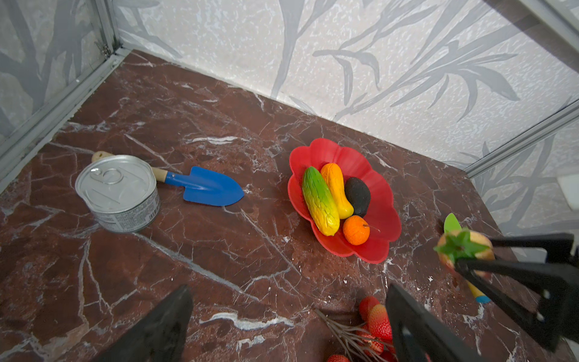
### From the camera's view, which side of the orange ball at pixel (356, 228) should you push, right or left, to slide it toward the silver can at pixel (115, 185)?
right

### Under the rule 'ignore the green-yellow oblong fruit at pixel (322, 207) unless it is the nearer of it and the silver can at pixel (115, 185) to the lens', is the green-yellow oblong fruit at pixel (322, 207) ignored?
yes

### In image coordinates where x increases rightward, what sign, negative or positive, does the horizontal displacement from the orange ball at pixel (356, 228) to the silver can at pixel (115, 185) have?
negative

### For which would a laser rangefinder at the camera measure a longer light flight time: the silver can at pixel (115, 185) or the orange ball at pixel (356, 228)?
the orange ball

